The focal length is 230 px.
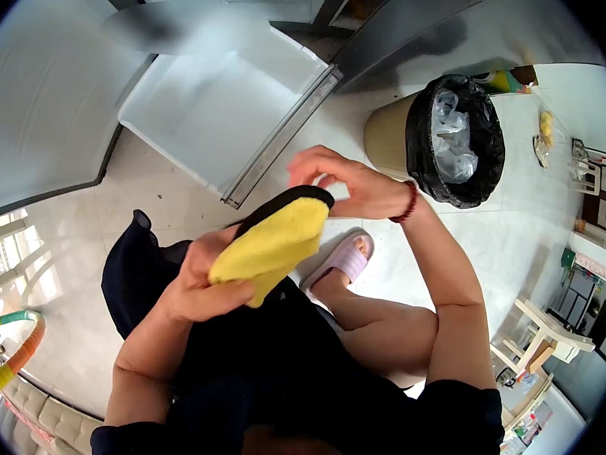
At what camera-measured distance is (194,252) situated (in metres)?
0.172

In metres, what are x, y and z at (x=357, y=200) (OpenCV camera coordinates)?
(0.059, -0.030, 0.251)

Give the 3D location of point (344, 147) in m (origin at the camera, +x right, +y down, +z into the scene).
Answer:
(0.111, -0.210, 0.589)

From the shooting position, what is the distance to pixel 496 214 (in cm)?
82.1

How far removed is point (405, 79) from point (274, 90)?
405 millimetres

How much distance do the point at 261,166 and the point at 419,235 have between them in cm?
26.9

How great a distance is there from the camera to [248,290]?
6.61 inches

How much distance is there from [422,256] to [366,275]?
1.488 ft

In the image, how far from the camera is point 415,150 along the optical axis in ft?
1.236

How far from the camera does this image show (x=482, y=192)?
0.392m

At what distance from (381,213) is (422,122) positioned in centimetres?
21.4

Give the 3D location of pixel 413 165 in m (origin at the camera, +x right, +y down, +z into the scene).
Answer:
(0.212, -0.117, 0.399)

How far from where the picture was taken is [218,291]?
6.27 inches

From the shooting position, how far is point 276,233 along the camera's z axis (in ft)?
0.546

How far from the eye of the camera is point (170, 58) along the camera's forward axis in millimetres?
293

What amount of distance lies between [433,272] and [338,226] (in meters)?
0.387

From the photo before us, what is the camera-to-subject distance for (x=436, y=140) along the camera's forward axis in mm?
420
